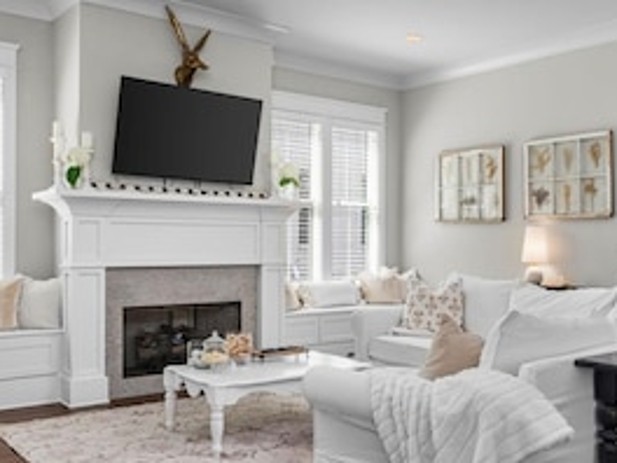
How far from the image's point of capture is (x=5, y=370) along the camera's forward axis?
5.15 m

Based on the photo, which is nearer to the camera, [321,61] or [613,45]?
[613,45]

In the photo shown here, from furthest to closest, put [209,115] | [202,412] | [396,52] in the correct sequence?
[396,52] → [209,115] → [202,412]

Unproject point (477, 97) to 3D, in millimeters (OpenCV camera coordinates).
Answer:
(1687, -1341, 7430)

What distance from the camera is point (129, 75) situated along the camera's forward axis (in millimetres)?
5607

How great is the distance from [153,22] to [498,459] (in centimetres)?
447

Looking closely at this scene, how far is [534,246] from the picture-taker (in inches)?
257

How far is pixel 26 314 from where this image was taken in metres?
5.41

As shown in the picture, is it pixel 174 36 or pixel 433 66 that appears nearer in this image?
pixel 174 36

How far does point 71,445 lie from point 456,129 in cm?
500

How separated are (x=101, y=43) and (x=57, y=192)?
1187mm

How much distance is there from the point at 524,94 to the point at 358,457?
4847 millimetres

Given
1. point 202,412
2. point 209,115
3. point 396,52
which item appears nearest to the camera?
point 202,412

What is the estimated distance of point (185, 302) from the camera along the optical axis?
5869 mm

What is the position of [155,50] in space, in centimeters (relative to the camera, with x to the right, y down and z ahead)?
(-120, -141, 575)

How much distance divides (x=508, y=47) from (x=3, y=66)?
4.41 meters

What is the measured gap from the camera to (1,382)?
5.13m

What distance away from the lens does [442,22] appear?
6222mm

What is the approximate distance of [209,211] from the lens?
235 inches

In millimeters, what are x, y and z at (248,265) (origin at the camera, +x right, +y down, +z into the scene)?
(-507, 287, 6236)

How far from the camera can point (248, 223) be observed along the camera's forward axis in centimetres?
622

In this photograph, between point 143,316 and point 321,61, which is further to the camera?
point 321,61

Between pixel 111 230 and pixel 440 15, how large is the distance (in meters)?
3.13
